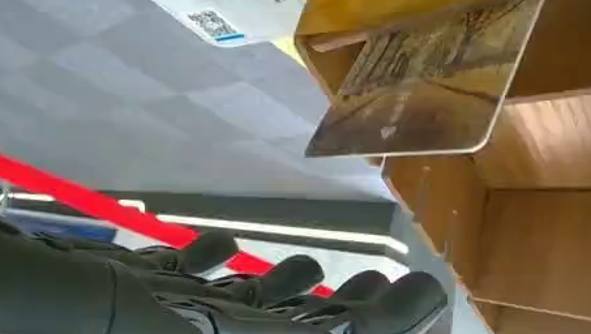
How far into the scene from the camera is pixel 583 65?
0.144m

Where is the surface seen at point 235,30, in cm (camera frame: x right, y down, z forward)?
(-2.6, -6.1, 24.8)

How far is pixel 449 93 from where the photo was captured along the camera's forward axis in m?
0.125

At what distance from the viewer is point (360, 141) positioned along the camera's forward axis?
13.6 cm

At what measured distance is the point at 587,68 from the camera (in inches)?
5.64

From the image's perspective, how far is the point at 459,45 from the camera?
0.135 meters

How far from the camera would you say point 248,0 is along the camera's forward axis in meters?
0.222

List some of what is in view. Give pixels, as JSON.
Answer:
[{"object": "card", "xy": [428, 78]}]

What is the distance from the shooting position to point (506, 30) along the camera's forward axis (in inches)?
4.99

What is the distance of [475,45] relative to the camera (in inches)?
5.16
